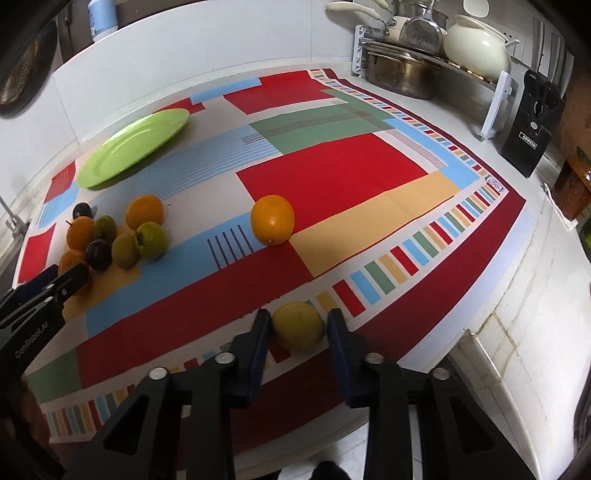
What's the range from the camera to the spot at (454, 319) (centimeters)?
12.6 cm, roughly.
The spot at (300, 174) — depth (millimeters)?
Estimated at 207 mm.
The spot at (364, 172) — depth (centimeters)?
Its depth is about 21.1 cm.
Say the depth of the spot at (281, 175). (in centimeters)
About 20.7 cm from the camera.
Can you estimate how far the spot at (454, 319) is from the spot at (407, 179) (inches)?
roughly 5.8 in
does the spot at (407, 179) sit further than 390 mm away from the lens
no
